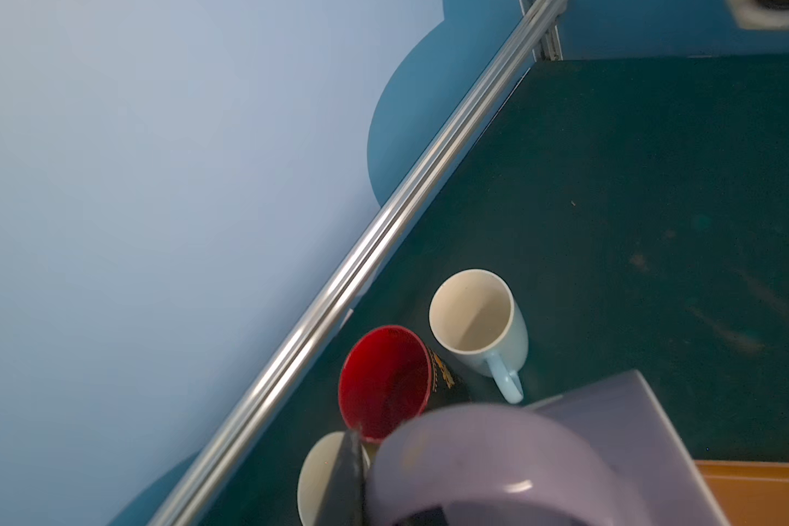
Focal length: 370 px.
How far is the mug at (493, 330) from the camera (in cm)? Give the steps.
Real size: about 10.5 cm
Edges: (441, 285), (525, 358)
Apparent size = sqrt((525 - 441)^2 + (358 - 285)^2) = 111 px
Depth = focal length * real size / apparent size = 370 * 10.5 / 111 = 35.0 cm
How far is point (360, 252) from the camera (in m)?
0.498
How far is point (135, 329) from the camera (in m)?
0.389
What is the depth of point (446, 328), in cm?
36.1
